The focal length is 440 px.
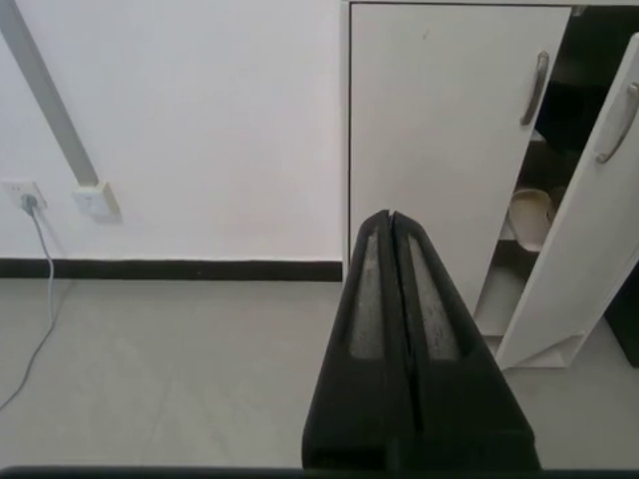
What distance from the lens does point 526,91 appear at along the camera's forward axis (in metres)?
0.502

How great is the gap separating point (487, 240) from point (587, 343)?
21.16 inches

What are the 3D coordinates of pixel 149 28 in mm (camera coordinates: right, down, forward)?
(-281, -351, 754)

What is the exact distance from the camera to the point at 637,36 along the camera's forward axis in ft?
1.281

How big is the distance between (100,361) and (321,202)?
610 mm

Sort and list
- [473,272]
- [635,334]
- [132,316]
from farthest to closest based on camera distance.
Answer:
[132,316]
[635,334]
[473,272]

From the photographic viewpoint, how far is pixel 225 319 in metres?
1.072

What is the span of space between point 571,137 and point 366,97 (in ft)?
1.011

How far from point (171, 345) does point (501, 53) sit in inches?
35.39

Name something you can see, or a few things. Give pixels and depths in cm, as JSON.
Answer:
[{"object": "beige slipper", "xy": [533, 217], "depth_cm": 77.5}]

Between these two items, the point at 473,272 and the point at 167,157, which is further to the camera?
the point at 167,157

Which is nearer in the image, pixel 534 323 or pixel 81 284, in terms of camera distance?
pixel 534 323

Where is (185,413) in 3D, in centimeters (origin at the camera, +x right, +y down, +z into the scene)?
(-27.3, 35.7, 91.6)

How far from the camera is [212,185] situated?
966 mm

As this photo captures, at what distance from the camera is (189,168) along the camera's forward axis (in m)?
0.937

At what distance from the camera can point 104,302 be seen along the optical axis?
113.0 cm

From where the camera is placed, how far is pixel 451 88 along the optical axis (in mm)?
502

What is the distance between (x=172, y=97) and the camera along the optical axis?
0.833 meters
